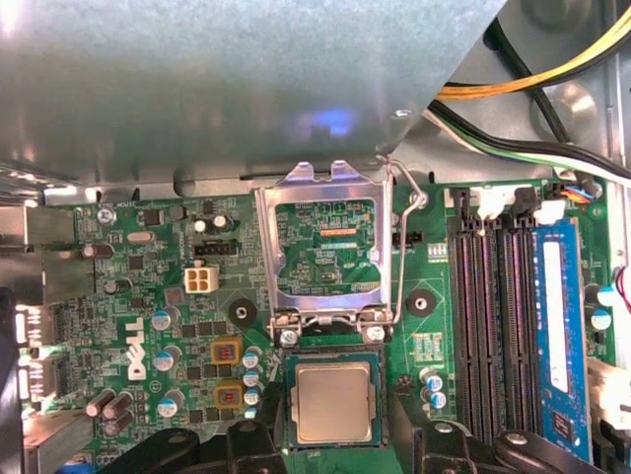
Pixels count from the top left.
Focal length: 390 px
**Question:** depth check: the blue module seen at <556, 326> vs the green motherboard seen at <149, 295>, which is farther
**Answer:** The green motherboard

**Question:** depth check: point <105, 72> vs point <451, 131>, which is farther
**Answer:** Point <451, 131>

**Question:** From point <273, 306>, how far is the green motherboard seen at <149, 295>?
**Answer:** Roughly 55 mm

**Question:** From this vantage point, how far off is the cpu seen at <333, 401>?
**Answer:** Roughly 156 mm

